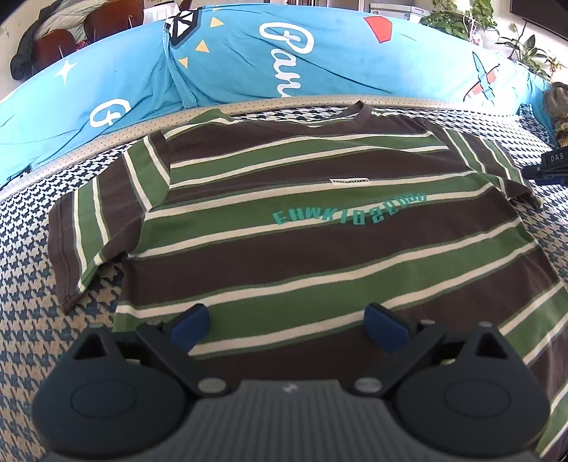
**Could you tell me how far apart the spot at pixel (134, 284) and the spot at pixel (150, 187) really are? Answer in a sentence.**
As the crow flies, the spot at pixel (134, 284) to the spot at pixel (150, 187) is 10.9 cm.

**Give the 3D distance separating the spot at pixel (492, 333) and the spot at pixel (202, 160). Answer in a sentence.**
Going straight from the spot at pixel (492, 333) to the spot at pixel (202, 160) covers 26.9 cm.

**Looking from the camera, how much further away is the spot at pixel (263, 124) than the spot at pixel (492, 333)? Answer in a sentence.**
Depth-wise, the spot at pixel (263, 124) exceeds the spot at pixel (492, 333) by 21.1 cm.

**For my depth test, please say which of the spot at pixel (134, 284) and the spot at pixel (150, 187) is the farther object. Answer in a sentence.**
Between the spot at pixel (134, 284) and the spot at pixel (150, 187), the more distant from the lens is the spot at pixel (150, 187).

